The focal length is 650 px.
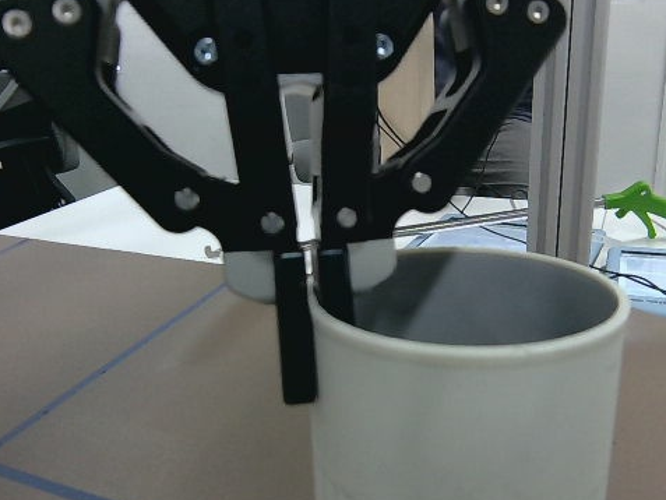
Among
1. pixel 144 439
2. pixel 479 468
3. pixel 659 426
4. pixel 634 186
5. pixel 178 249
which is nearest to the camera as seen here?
pixel 479 468

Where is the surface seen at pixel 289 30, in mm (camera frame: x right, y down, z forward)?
(-10, -52, 152)

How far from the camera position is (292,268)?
0.165 metres

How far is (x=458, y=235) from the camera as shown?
110.5cm

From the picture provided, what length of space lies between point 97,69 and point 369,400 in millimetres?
100

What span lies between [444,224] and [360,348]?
1004 millimetres

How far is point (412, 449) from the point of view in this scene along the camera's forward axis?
0.152 m

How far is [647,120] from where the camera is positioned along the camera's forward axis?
229.2 centimetres

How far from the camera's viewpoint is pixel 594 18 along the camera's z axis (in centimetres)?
54.9

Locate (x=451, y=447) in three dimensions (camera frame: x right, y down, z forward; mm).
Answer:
(27, 46, 148)

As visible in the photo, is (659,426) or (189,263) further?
(189,263)

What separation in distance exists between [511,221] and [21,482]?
34.63 inches

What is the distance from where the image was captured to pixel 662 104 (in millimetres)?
2250

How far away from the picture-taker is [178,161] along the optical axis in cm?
16.1

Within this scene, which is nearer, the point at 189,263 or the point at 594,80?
the point at 594,80

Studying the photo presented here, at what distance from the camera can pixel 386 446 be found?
6.10 inches

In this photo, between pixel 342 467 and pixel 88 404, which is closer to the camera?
pixel 342 467

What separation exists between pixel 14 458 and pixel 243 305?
292mm

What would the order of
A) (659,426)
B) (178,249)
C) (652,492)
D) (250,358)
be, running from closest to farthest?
(652,492) < (659,426) < (250,358) < (178,249)

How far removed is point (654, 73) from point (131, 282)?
207.7 centimetres

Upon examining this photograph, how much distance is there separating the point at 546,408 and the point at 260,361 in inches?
20.19

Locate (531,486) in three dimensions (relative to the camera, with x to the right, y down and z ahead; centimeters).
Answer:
(4.7, 5.7, 15.1)

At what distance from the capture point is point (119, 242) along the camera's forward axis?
128.9 cm
